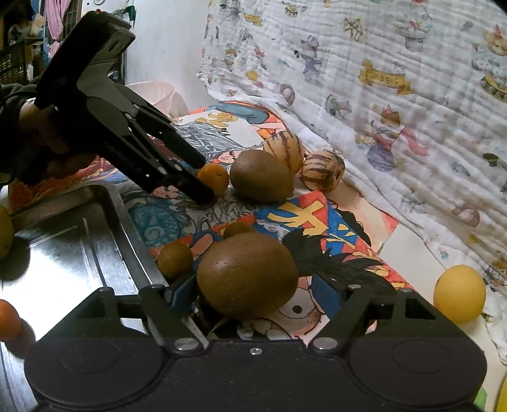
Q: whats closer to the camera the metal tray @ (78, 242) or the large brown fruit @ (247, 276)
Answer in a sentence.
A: Between the metal tray @ (78, 242) and the large brown fruit @ (247, 276), the lens is nearest to the large brown fruit.
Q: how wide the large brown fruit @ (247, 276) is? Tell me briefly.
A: Width-wise, the large brown fruit @ (247, 276) comes in at 5.7 cm.
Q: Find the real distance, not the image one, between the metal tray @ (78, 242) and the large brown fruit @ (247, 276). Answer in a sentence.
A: The real-world distance between the metal tray @ (78, 242) and the large brown fruit @ (247, 276) is approximately 16.4 cm.
